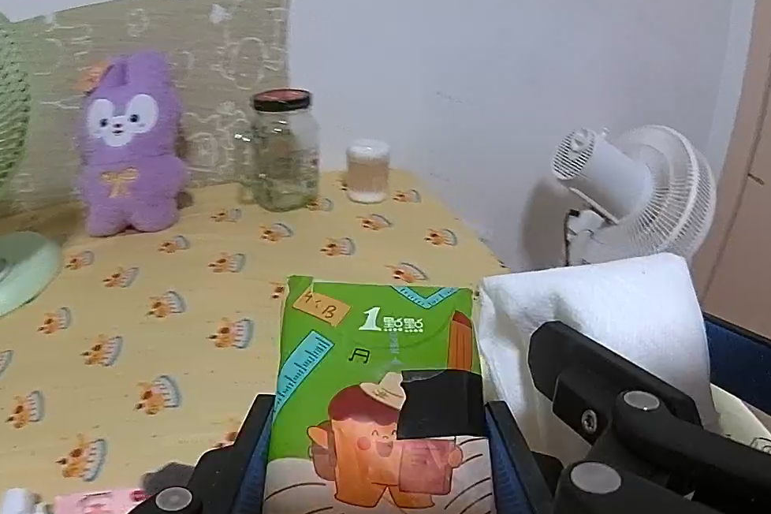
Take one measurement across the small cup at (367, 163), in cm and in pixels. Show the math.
Actual size ≈ 8.2 cm
Endpoints: (367, 202), (368, 139)
Size in the image = sqrt((368 - 367)^2 + (202 - 139)^2) = 63 px
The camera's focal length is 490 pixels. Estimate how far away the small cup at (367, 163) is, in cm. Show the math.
Distance from the camera = focal length * actual size / size in the image = 490 * 8.2 / 63 = 63.8 cm
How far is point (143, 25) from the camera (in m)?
0.500
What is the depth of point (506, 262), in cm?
93.3
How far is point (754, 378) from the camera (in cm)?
10.2
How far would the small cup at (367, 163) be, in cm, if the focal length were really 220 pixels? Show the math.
Distance from the camera = focal length * actual size / size in the image = 220 * 8.2 / 63 = 28.6 cm
